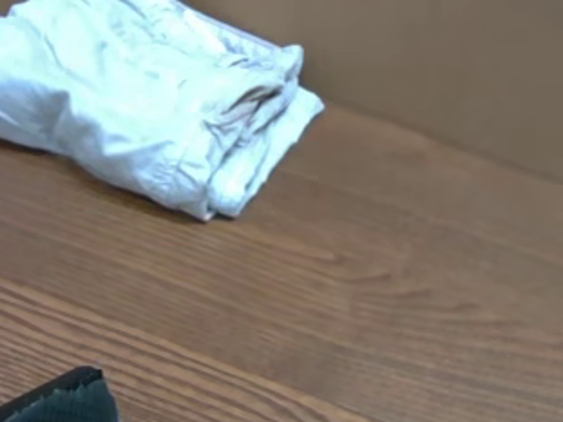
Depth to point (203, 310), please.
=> Roughly 0.350 m from the viewpoint.
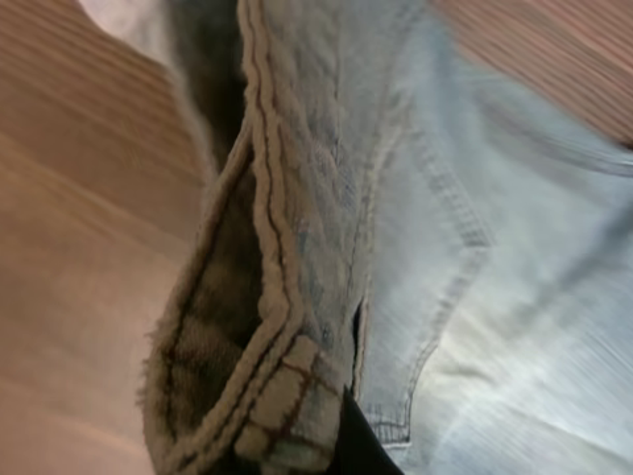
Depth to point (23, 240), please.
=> Roughly 0.266 m from the viewpoint.
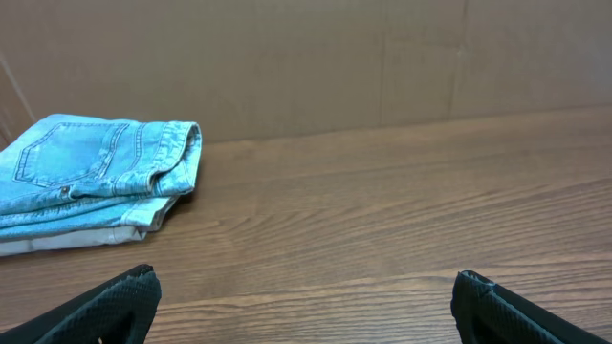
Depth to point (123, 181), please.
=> Roughly 0.365 m from the viewpoint.
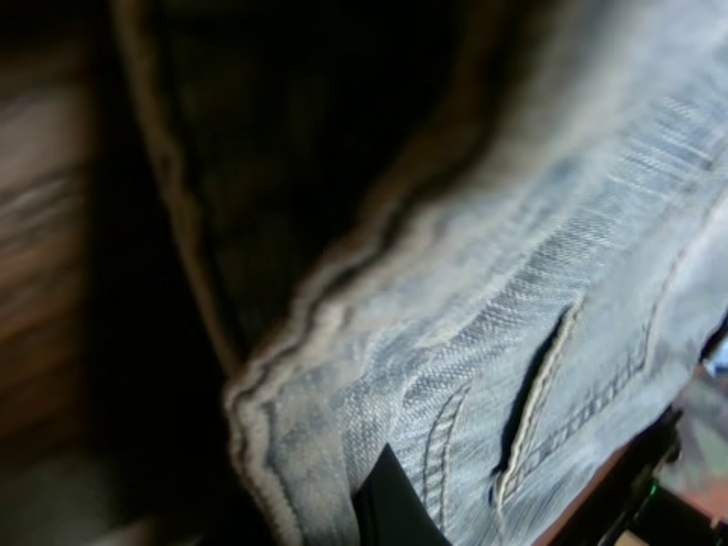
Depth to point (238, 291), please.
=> Roughly 0.071 m from the viewpoint.
